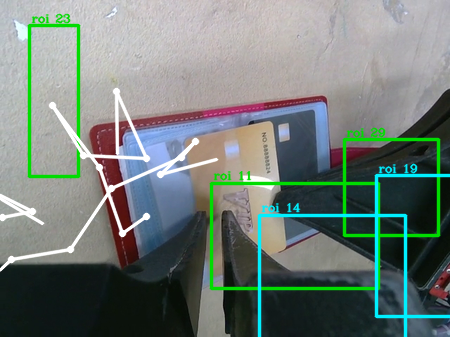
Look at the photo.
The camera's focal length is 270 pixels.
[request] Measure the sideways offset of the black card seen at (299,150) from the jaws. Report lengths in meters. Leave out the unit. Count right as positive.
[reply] 0.055
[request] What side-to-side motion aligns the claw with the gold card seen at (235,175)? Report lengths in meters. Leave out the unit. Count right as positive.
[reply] 0.012
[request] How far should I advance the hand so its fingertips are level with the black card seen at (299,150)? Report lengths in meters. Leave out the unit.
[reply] 0.050
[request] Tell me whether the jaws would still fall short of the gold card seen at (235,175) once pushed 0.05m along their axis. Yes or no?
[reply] no
